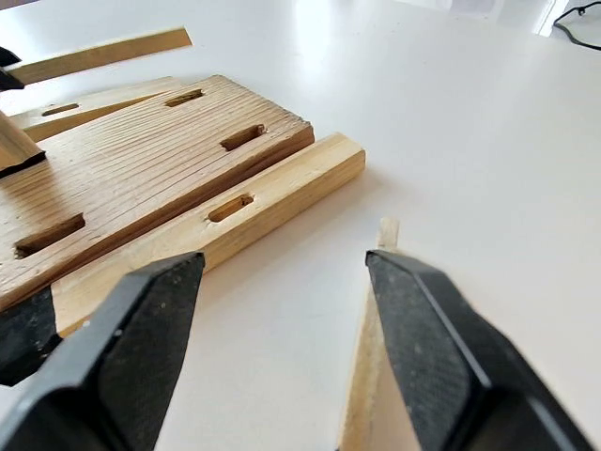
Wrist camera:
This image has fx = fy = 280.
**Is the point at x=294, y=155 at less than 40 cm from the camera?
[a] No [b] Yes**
b

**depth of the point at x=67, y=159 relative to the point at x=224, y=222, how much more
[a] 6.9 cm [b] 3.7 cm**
b

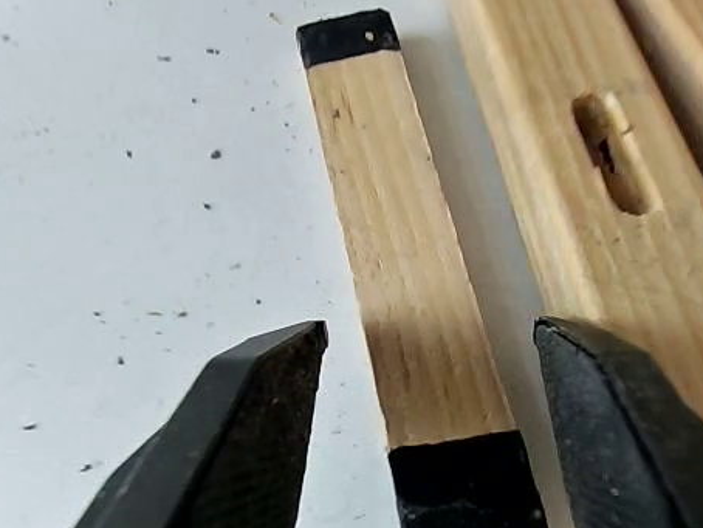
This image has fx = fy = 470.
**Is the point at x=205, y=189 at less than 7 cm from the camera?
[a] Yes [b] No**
b

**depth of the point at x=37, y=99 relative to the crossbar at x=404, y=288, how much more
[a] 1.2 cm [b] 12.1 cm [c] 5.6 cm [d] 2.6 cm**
c

